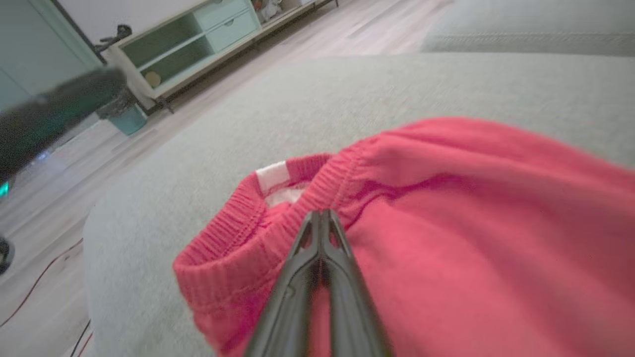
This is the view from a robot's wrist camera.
**Tell me the distance between the waistband at [316, 193] and the surface at [86, 202].**
172.6 cm

**please estimate depth for the surface at [192, 175]**
27.6 cm

**I'd like to know the distance between the surface at [185, 63] and the surface at [80, 115].**
212.2 cm

**The surface at [80, 115] or the surface at [277, 132]: which one is farther away from the camera?**
The surface at [277, 132]

**the depth at the waistband at [316, 193]?**
11.1 cm

**Which one is deeper in the image, the surface at [340, 112] or the surface at [185, 63]?**
The surface at [185, 63]

**What's the depth of the surface at [86, 202] in this frame?**
128.8 cm

**How far is the surface at [277, 132] located from the surface at [192, 175]?**
10.8 cm

